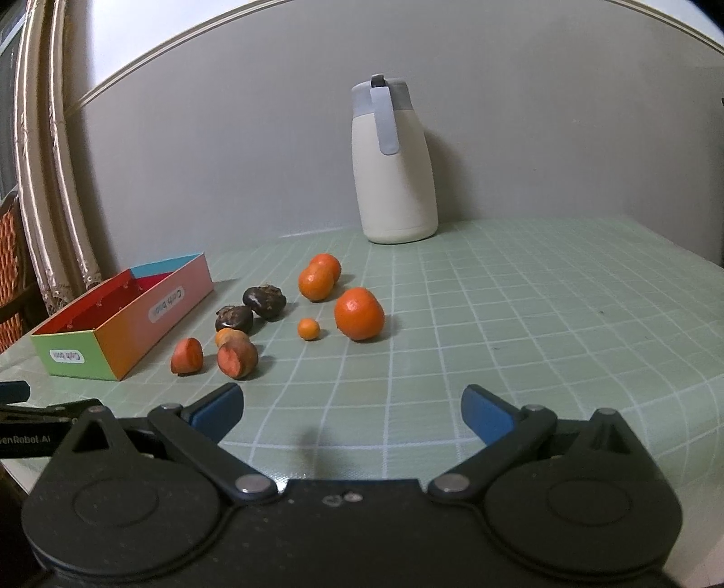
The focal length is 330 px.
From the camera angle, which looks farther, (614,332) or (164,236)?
(164,236)

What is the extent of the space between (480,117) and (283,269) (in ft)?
1.544

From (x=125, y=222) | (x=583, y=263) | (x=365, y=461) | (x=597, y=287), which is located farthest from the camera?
(x=125, y=222)

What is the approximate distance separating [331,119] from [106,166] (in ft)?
2.138

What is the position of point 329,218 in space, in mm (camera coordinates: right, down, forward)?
(-51, -185, 680)

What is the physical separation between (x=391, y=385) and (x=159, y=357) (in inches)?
9.92

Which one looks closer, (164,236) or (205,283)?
(205,283)

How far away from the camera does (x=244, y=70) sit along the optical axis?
0.562m

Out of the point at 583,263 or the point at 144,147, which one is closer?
the point at 583,263

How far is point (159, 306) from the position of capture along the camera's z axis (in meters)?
0.360

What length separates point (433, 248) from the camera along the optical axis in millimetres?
492

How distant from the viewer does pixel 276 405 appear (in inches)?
8.74

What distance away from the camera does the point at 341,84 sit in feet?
1.834

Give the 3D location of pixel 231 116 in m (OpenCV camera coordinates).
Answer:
(-0.264, -0.415, 0.611)

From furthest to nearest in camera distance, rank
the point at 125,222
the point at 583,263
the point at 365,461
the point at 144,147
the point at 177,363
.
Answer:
1. the point at 125,222
2. the point at 144,147
3. the point at 583,263
4. the point at 177,363
5. the point at 365,461

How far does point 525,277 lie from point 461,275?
7.8cm

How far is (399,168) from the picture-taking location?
484 millimetres

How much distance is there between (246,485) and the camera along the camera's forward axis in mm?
55

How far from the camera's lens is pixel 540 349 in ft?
0.742

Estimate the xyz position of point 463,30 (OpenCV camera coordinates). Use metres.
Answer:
(0.215, -0.546, 0.470)

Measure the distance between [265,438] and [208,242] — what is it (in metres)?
0.668

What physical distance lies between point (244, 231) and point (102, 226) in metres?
0.499

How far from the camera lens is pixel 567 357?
0.685 feet
